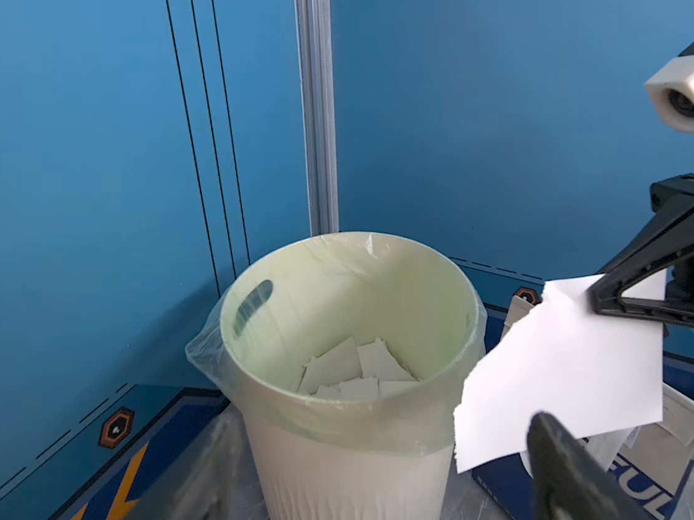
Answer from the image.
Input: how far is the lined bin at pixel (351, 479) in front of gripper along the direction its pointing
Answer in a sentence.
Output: Along the gripper's pointing direction, the lined bin at pixel (351, 479) lies ahead of the fingertips by 15.7 cm.
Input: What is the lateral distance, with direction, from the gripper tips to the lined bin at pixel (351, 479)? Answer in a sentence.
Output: To line the gripper up with the lined bin at pixel (351, 479), it needs to move 3.0 cm left.
